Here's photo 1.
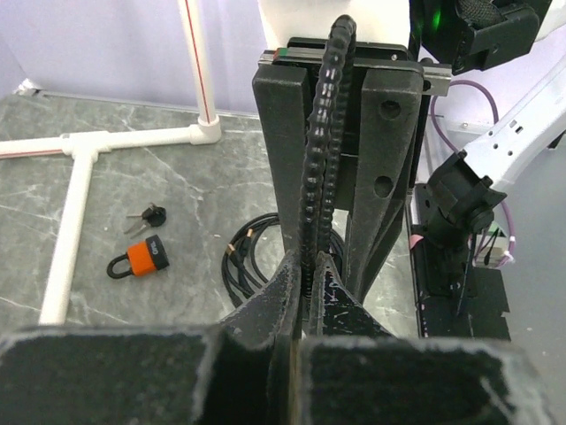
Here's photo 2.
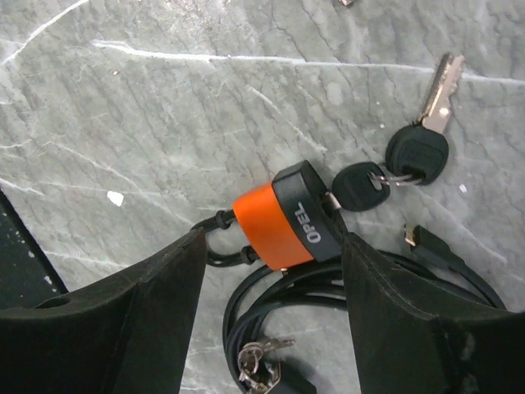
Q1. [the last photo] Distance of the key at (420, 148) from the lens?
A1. Around 15.0 cm.

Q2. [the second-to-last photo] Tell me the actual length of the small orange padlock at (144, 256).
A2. Somewhere around 8.0 cm.

